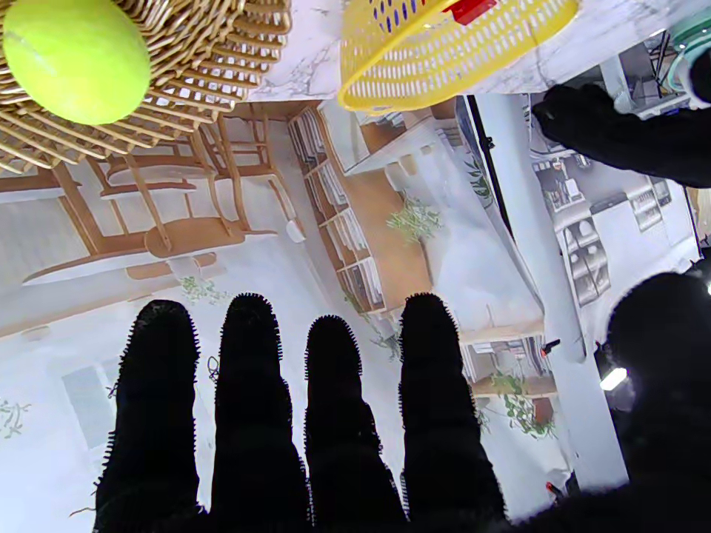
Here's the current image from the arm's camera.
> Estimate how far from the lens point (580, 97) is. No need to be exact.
8 in, roughly.
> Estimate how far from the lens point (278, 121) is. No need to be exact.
35 in, roughly.
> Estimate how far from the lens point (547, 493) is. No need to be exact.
46 in, roughly.
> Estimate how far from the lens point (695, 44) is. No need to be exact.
25 in, roughly.
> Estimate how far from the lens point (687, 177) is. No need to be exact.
8 in, roughly.
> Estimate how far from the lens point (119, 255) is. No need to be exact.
22 in, roughly.
